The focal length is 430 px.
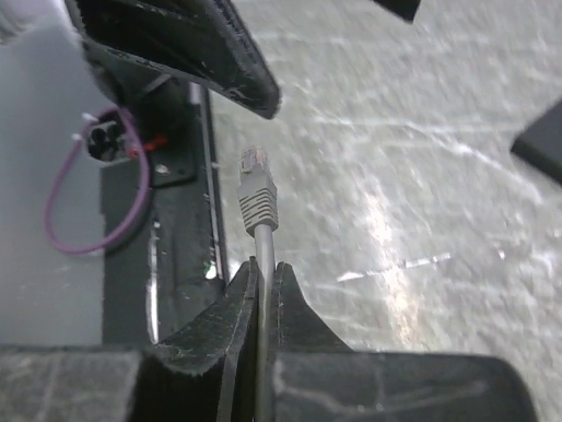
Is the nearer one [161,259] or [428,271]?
[428,271]

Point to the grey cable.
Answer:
(264, 249)

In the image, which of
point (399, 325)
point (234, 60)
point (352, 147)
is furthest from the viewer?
point (352, 147)

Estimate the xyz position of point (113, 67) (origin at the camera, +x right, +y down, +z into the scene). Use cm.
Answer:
(-15.9, -13.6, 40.9)

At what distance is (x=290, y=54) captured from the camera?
565 mm

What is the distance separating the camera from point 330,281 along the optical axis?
0.407 metres

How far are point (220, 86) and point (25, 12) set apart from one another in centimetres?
70.5

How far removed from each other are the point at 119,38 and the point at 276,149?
1.097 feet

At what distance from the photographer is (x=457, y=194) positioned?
428mm

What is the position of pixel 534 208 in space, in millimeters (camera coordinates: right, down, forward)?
(242, -3, 408)

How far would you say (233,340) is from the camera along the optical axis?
0.263 ft

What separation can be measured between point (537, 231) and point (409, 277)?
0.128 metres

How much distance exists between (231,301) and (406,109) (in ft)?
1.433

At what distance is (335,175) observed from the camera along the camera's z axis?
463mm

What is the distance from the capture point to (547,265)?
380 millimetres

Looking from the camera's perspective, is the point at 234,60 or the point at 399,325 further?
the point at 399,325

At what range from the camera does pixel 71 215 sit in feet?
1.606

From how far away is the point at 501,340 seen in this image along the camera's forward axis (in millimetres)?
357
